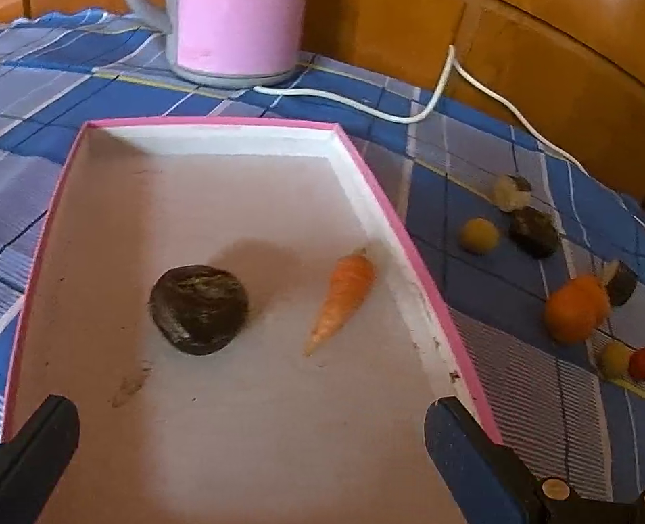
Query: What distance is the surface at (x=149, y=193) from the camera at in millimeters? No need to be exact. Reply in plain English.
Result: Along the camera's viewing axis, the surface at (x=149, y=193) is 245 millimetres out.
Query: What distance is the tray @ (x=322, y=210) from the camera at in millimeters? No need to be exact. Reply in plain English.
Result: Along the camera's viewing axis, the tray @ (x=322, y=210) is 271 millimetres out.
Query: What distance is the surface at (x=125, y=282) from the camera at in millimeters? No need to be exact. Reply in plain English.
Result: Along the camera's viewing axis, the surface at (x=125, y=282) is 194 millimetres out.
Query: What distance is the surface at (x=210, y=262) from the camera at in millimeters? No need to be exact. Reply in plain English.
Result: Along the camera's viewing axis, the surface at (x=210, y=262) is 217 millimetres out.
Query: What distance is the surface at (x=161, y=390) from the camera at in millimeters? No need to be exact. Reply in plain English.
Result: Along the camera's viewing axis, the surface at (x=161, y=390) is 161 millimetres out.
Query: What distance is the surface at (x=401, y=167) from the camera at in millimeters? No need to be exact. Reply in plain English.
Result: Along the camera's viewing axis, the surface at (x=401, y=167) is 345 millimetres out.
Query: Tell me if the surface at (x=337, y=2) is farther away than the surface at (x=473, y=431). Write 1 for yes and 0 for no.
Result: 1
